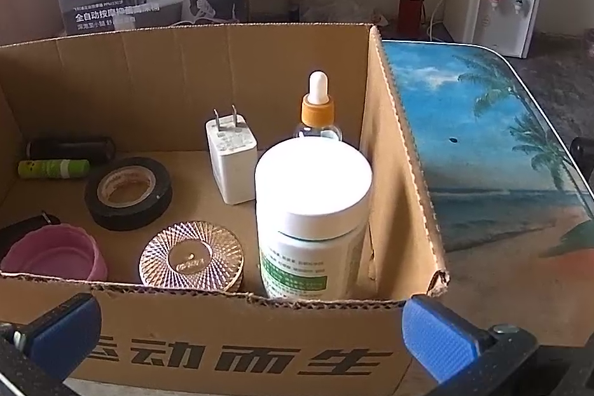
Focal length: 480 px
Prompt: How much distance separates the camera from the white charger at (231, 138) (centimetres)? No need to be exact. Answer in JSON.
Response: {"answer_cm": 33}

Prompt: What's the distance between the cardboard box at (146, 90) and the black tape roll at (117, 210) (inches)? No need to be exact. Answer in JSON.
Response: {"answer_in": 4}

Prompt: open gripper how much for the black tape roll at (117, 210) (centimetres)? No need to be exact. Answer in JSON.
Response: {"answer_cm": 7}

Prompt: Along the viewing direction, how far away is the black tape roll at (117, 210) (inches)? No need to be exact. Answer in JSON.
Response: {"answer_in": 13}

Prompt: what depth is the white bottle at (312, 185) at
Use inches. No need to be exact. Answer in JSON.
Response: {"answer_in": 8}

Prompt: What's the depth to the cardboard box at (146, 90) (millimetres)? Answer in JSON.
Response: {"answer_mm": 363}

